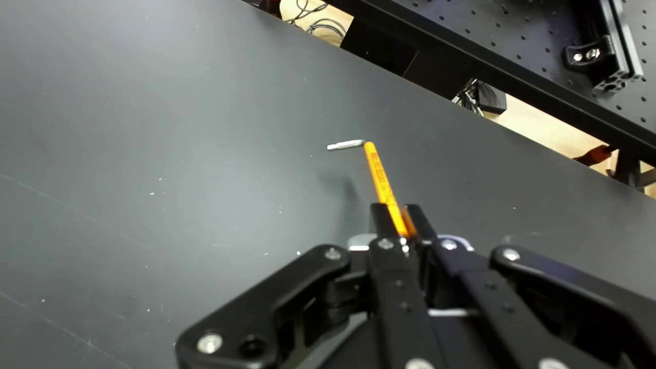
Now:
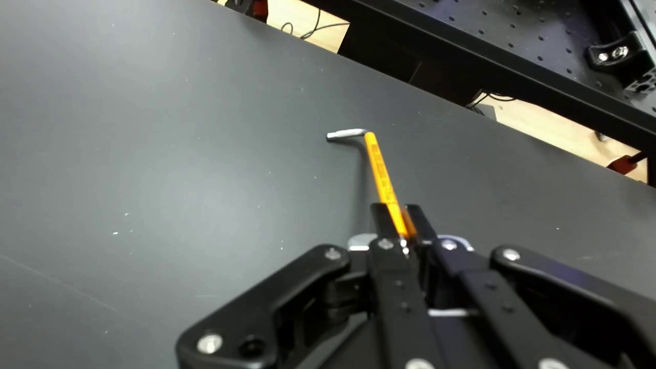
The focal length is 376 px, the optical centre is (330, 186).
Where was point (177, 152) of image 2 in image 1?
[202, 133]
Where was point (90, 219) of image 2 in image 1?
[136, 184]
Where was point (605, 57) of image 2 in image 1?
[579, 58]
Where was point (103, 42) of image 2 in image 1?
[141, 35]
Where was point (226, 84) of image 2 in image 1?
[242, 74]
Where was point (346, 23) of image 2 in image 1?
[350, 16]
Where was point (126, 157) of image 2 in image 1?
[162, 135]
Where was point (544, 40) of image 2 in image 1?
[525, 39]
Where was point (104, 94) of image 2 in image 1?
[143, 82]
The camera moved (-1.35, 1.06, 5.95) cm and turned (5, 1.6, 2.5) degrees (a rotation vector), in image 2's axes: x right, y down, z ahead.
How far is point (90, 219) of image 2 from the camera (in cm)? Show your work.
Match in image 1: (136, 184)
Lens distortion: small
Corrected for the turn = (136, 184) rotated by (-5, -1.6, -2.5) degrees = (122, 226)
Parallax in x = 122 - 90 = 32 px
Pixels from centre = 122 - 330 = -208 px
Depth = (focal length * move right - pixels from centre * move ahead) / parallax = (376 * (-1.35) - (-208) * 5.95) / 32 = (-507.6 - (-1237.6)) / 32 = 730 / 32 = 22.8 cm
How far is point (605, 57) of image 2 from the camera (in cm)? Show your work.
Match in image 1: (579, 58)
Lens distortion: small
Corrected for the turn = (579, 58) rotated by (-5, -1.6, -2.5) degrees = (553, 86)
Parallax in x = 553 - 605 = -52 px
Pixels from centre = 553 - 330 = 223 px
Depth = (focal length * move right - pixels from centre * move ahead) / parallax = (376 * (-1.35) - 223 * 5.95) / (-52) = (-507.6 - 1326.85) / (-52) = -1834.45 / (-52) = 35.3 cm
